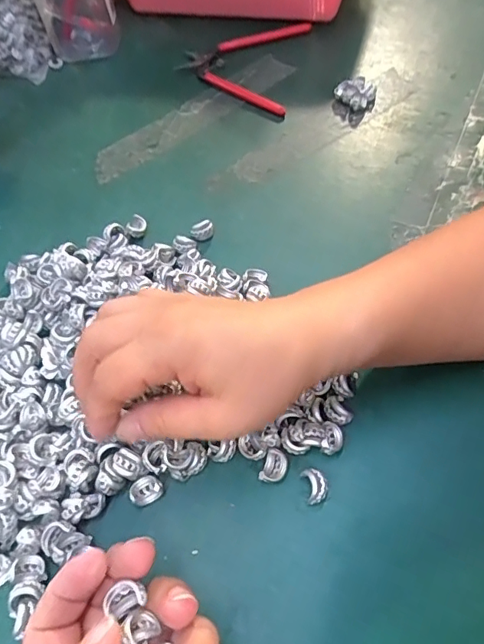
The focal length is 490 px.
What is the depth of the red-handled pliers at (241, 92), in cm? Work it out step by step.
Edge pixels: (178, 69), (311, 24)
Real span across the view ≈ 14.4 cm
Apparent span = √((311 - 178)² + (69 - 24)²) = 140 px
Distance from the camera = focal length · real span / apparent span = 490 · 14.4 / 140 = 50.4 cm
